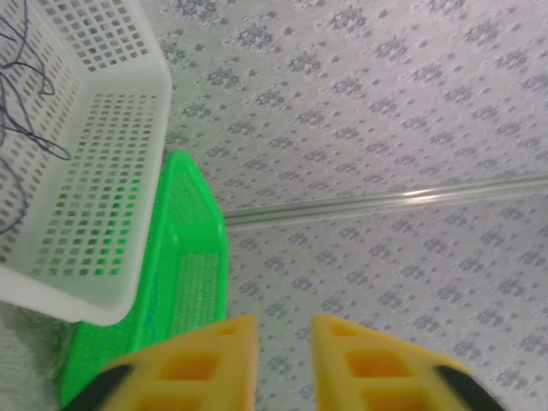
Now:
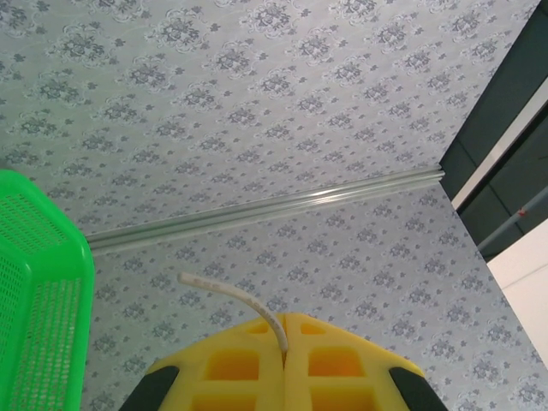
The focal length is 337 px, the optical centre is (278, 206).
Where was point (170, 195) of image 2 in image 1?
[292, 181]
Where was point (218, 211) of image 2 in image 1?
[333, 200]
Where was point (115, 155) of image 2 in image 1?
[254, 140]
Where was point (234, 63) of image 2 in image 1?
[392, 51]
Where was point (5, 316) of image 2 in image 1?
[162, 280]
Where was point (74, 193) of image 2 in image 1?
[209, 173]
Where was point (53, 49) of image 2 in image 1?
[229, 38]
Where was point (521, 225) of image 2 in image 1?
out of view
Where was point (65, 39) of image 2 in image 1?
[241, 29]
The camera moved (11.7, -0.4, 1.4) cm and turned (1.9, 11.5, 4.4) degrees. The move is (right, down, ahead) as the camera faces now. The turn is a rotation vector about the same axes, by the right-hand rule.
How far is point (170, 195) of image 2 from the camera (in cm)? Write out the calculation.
Match in image 1: (292, 181)
Lens distortion: small
Without the rotation = (292, 181) rotated by (-1.9, -11.5, -4.4) degrees = (222, 194)
Parallax in x = 222 − 170 = 52 px
Pixels from centre = 222 − 278 = -56 px
Depth = (focal length × move right − pixels from centre × move ahead) ÷ parallax = (337 × 11.7 − (-56) × 1.4) ÷ 52 = (3942.9 − (-78.4)) ÷ 52 = 4021.3 ÷ 52 = 77.3 cm
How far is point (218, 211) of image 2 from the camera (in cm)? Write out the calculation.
Match in image 1: (333, 200)
Lens distortion: small
Without the rotation = (333, 200) rotated by (-1.9, -11.5, -4.4) degrees = (265, 210)
Parallax in x = 265 − 218 = 47 px
Pixels from centre = 265 − 278 = -13 px
Depth = (focal length × move right − pixels from centre × move ahead) ÷ parallax = (337 × 11.7 − (-13) × 1.4) ÷ 47 = (3942.9 − (-18.2)) ÷ 47 = 3961.1 ÷ 47 = 84.3 cm
